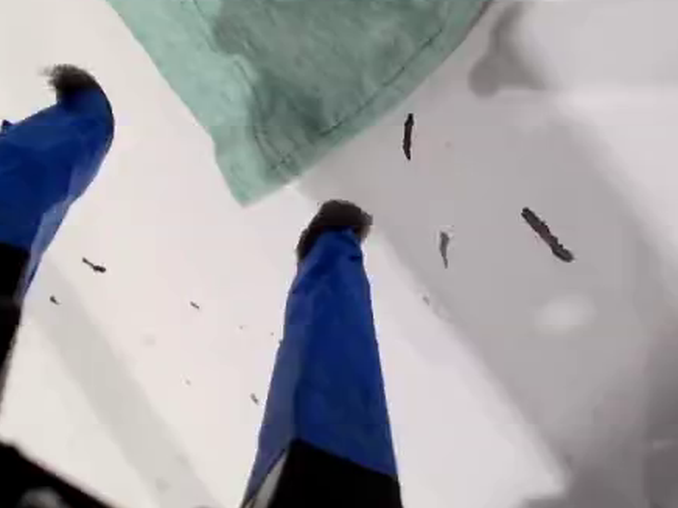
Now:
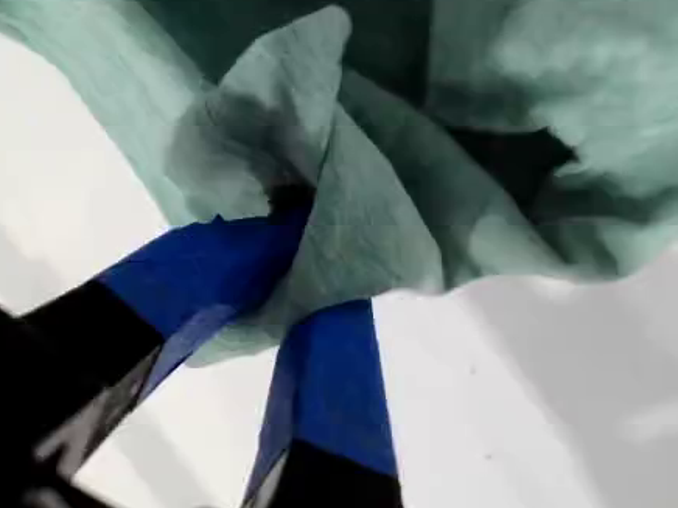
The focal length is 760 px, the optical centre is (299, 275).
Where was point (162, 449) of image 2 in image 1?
out of view
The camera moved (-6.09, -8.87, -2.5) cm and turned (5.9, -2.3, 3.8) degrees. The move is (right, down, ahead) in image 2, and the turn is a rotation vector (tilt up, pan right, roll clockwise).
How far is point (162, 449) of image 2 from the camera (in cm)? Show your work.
Same point in image 1: out of view, so can't triangulate
Depth by eye ≈ 31.8 cm
